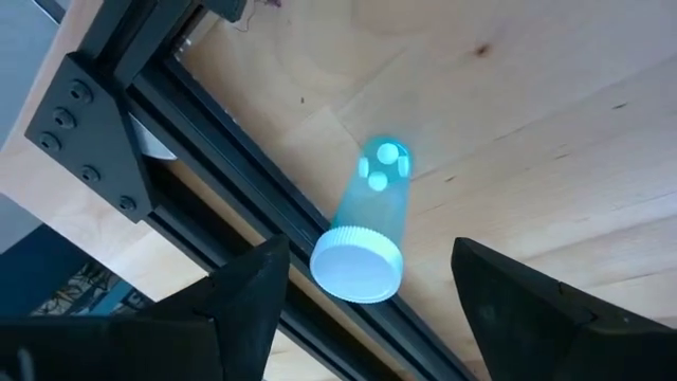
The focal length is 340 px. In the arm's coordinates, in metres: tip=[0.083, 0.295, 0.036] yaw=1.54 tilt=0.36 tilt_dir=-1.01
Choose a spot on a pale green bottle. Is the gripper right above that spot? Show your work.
Pale green bottle: pixel (365, 227)
Spot straight below the gripper: (372, 253)
Gap right in the image ≈ 0.000 m
Gap up in the image ≈ 0.016 m
Image right, in the arm's axes = (cos(yaw), sin(yaw)) = (cos(1.54), sin(1.54)) = (0.031, 1.000)
Image up, in the arm's axes = (-sin(yaw), cos(yaw)) = (-1.000, 0.031)
Move = gap right * image right + gap up * image up = 0.000 * (0.031, 1.000) + 0.016 * (-1.000, 0.031) = (-0.016, 0.000) m
New position = tip + move = (0.083, 0.295) + (-0.016, 0.000) = (0.067, 0.295) m
Distance to move = sqrt((-0.016)^2 + 0.000^2) = 0.016 m
Lined up (within 0.02 m)? 0.016 < 0.02, so yes
